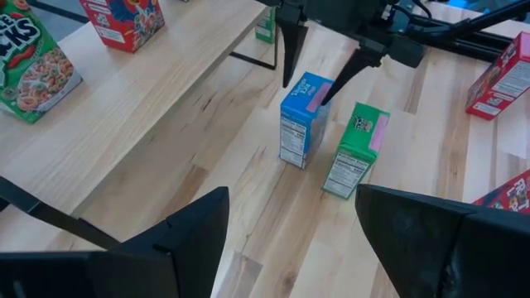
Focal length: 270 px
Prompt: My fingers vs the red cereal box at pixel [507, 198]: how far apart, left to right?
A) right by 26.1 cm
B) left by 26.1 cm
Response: A)

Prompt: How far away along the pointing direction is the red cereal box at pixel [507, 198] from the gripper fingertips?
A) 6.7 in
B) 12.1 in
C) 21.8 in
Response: A)

